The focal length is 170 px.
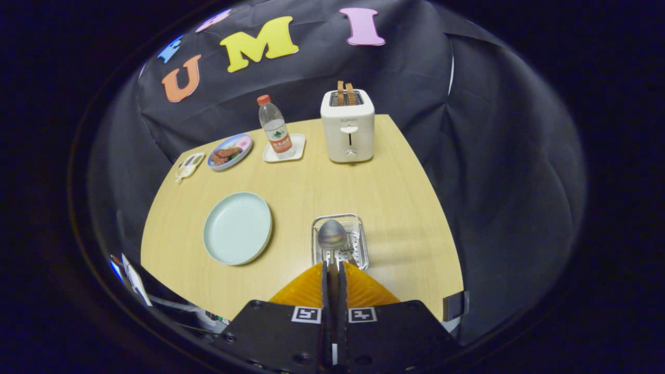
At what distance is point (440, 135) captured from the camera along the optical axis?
2.435 ft

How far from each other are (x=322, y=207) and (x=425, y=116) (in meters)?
0.756

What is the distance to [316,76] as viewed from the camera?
0.553 metres

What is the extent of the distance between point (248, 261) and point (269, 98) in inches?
16.59

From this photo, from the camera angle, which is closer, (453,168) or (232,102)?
(232,102)

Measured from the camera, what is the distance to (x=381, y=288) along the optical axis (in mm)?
89

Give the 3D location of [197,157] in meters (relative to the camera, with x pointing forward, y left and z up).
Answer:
(0.559, 0.659, 0.178)

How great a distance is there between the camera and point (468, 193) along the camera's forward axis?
2.119ft

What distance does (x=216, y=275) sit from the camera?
26.1 cm

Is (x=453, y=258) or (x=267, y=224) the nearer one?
(x=453, y=258)

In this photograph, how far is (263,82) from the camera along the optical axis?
54.2cm

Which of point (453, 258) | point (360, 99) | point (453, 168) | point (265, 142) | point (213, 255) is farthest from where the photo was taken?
point (453, 168)

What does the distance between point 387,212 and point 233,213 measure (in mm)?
378

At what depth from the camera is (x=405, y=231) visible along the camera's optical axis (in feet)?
0.999

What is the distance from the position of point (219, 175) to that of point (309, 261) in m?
0.470

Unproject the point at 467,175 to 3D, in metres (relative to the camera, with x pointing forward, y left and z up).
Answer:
(0.624, -0.633, 0.086)

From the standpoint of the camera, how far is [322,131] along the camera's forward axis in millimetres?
568

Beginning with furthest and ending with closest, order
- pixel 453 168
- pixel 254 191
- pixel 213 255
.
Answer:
1. pixel 453 168
2. pixel 254 191
3. pixel 213 255

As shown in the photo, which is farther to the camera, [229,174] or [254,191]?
[229,174]

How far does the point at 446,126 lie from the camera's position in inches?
26.20

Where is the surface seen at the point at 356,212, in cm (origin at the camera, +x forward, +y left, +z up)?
(35.3, -4.1, -5.3)

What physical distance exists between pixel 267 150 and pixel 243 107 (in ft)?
1.314

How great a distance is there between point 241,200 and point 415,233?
1.380 ft
